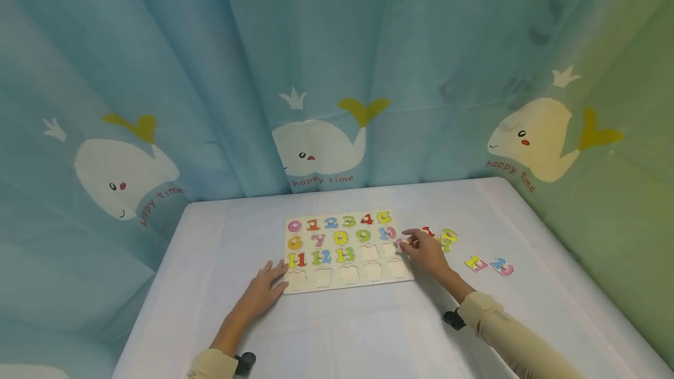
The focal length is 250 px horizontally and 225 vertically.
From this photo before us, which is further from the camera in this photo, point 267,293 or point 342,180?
point 342,180

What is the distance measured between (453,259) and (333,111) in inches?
18.67

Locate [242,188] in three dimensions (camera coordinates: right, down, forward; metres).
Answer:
(-0.274, -0.002, 0.714)

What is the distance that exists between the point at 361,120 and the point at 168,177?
522 millimetres

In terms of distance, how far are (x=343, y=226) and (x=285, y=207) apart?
0.179 m

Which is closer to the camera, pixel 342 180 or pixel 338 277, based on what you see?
pixel 338 277

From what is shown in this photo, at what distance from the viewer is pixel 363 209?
70.5 cm

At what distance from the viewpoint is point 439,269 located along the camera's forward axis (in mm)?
487

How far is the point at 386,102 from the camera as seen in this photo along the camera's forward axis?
1.783ft

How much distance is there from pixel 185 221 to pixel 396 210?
0.585 metres

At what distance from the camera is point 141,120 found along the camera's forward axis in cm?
52.6

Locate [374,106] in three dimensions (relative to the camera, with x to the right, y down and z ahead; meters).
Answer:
(0.080, -0.202, 0.549)

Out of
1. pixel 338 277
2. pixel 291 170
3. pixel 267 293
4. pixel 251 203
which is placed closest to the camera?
pixel 267 293

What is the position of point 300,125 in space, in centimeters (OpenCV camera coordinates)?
(-8.1, -15.4, 54.3)

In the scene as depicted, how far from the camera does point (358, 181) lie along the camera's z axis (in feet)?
2.470

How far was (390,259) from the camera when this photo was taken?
1.943 ft

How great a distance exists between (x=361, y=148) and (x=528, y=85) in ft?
1.335

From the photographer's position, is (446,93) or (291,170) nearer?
(446,93)

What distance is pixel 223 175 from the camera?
67.3cm

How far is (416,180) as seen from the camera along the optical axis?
2.529 ft

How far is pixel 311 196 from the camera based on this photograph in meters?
0.750

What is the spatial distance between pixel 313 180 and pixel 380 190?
210mm

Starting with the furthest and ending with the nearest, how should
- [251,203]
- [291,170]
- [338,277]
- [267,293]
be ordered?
[251,203] > [291,170] > [338,277] > [267,293]
